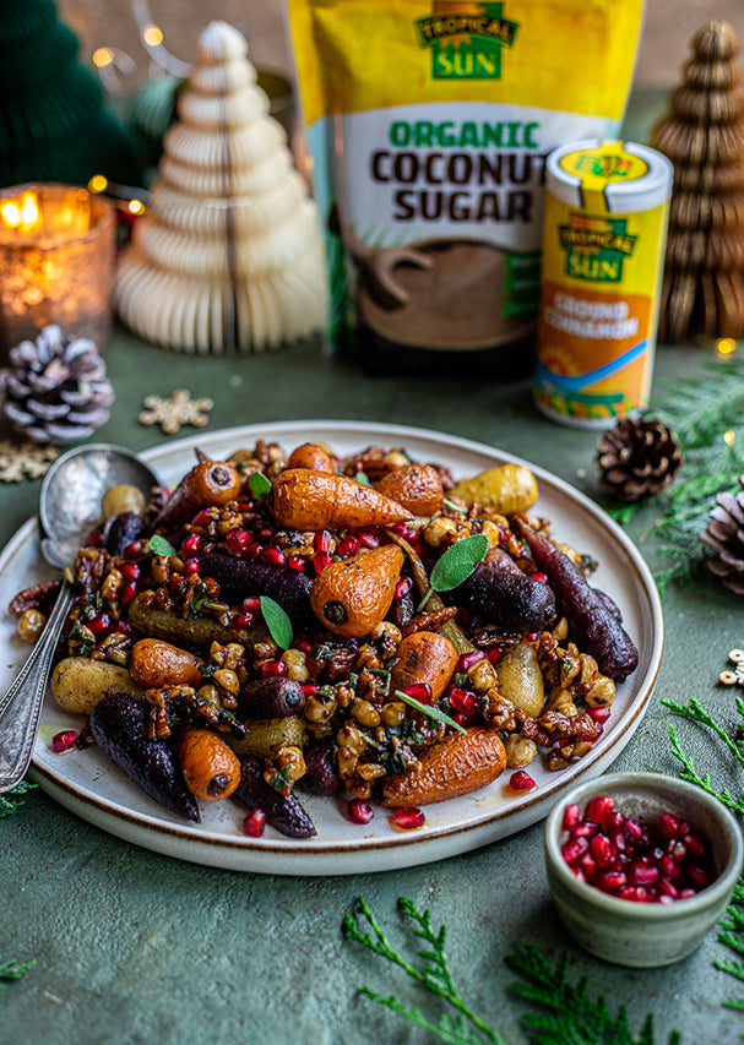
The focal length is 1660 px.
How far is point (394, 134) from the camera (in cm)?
73.7
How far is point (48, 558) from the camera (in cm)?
64.6
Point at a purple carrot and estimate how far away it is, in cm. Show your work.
Position in the image: (582, 607)
Edges: (519, 516), (629, 674)
Size in pixels = sqrt((629 - 519)^2 + (674 - 516)^2) = 193 px
Physical size ≈ 6.8 cm
Distance from the camera = focal length * physical size / size in pixels = 1660 * 6.8 / 193 = 58.5 cm
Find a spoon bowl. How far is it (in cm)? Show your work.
Position in the image: (83, 495)
Edges: (42, 550), (123, 448)
Size in pixels = sqrt((123 - 42)^2 + (550 - 448)^2) = 130 px
Physical size ≈ 5.3 cm
Distance from the camera = focal length * physical size / size in pixels = 1660 * 5.3 / 130 = 67.7 cm
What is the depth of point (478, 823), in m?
0.535
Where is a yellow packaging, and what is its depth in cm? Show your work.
Position in the image: (601, 281)
Edges: (588, 425), (613, 141)
Size in pixels = sqrt((613 - 588)^2 + (425 - 141)^2) = 285 px
Physical size ≈ 12.2 cm
Distance from the camera = focal length * physical size / size in pixels = 1660 * 12.2 / 285 = 71.1 cm
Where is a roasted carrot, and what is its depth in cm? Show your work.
Position in the image: (330, 501)
Edges: (270, 494), (409, 512)
Size in pixels = sqrt((409 - 270)^2 + (512 - 494)^2) = 140 px
Physical size ≈ 5.0 cm
Distance from the camera = focal length * physical size / size in pixels = 1660 * 5.0 / 140 = 59.3 cm
